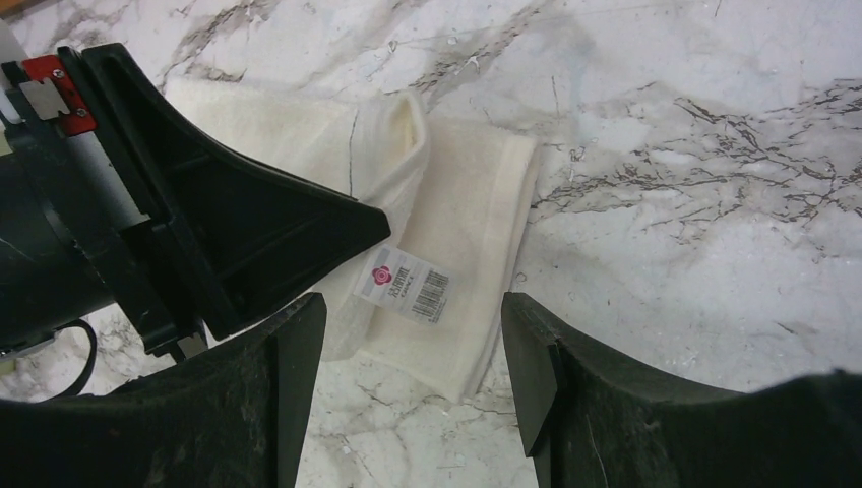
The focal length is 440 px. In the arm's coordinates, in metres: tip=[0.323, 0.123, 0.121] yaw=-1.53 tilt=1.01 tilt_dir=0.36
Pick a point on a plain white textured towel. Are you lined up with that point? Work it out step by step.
Plain white textured towel: at (441, 170)
Spot straight below the gripper: (507, 288)
Gap right in the picture ≈ -0.038 m
Gap up in the picture ≈ 0.070 m
Picture right, in the arm's axes = (cos(yaw), sin(yaw)) = (cos(-1.53), sin(-1.53)) = (0.041, -0.999)
Picture up, in the arm's axes = (-sin(yaw), cos(yaw)) = (0.999, 0.041)
Move = gap right × picture right + gap up × picture up = -0.038 × (0.041, -0.999) + 0.070 × (0.999, 0.041) = (0.068, 0.041) m
New position = tip + move = (0.323, 0.123) + (0.068, 0.041) = (0.391, 0.164) m
Distance to move = √(0.068² + 0.041²) = 0.079 m
Lined up (within 0.02 m)? 0.079 ≥ 0.02, so no
